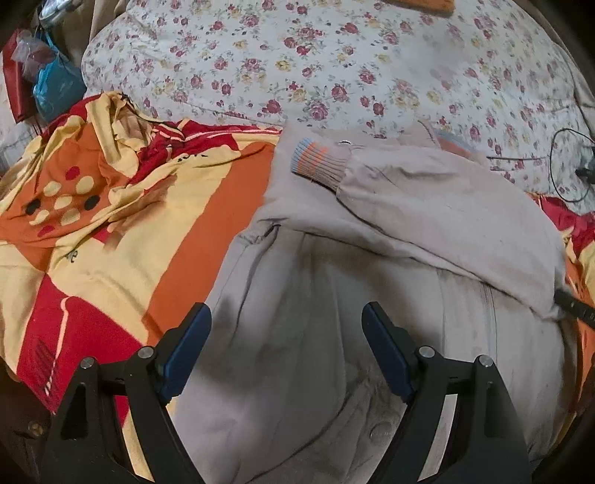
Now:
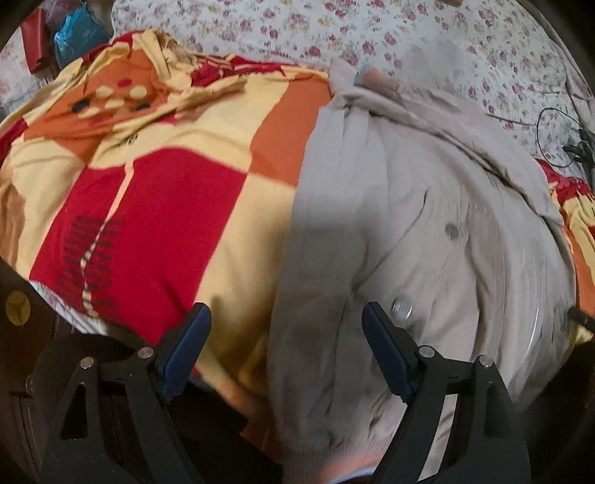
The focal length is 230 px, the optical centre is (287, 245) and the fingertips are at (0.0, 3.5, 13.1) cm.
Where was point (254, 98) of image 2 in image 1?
[177, 209]
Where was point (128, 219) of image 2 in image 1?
[68, 360]
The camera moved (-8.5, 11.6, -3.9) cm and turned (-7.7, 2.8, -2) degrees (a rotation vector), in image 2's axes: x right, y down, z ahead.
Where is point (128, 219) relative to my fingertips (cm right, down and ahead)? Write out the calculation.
Same point in image 1: (68, 360)
Lens distortion: too large to triangulate
Estimated depth ~ 16.5 cm
Right of the camera ~ -13.8 cm
Down from the camera ~ -2.3 cm
Offset = (right, down, depth) - fingertips = (-13.8, -2.3, 16.5) - (0.0, 3.5, 13.1) = (-13.8, -5.8, 3.4) cm
If I closed now, would that point be between the fingertips? no
